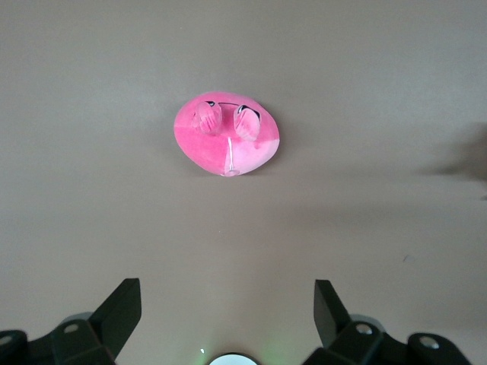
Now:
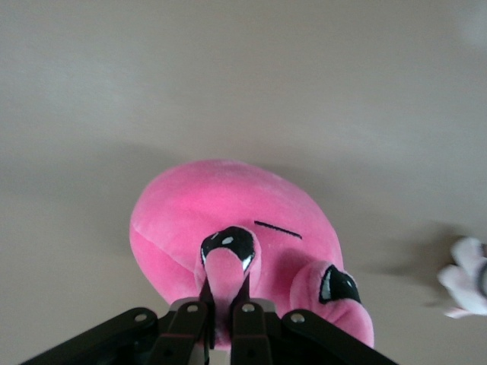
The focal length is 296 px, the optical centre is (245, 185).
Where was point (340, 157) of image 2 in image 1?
[380, 84]
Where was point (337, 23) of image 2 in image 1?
out of view
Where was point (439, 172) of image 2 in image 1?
[471, 79]
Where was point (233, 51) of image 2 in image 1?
[285, 24]
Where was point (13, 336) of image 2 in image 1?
[169, 251]
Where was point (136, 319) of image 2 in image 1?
on the gripper
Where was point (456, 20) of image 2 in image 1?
out of view
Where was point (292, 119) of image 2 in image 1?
[336, 62]
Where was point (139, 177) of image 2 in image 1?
hidden
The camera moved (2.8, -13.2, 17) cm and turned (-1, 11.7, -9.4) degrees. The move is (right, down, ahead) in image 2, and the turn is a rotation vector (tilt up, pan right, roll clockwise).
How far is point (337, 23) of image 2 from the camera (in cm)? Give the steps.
Same point in image 1: out of view, so can't triangulate
Estimated depth: about 41.0 cm
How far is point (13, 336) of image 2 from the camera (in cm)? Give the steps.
Same point in image 1: (169, 251)
Lens distortion: small
Without the rotation = (169, 251) rotated by (1, -11.7, 9.4) degrees = (90, 231)
Parallax in y = 231 - 336 = -105 px
Pixels from centre = 231 - 185 = 46 px
Depth = (focal length * move down - pixels from centre * move ahead) / parallax = (296 * (-13.2) - 46 * 17) / (-105) = (-3907.2 - 782) / (-105) = -4689.2 / (-105) = 44.7 cm
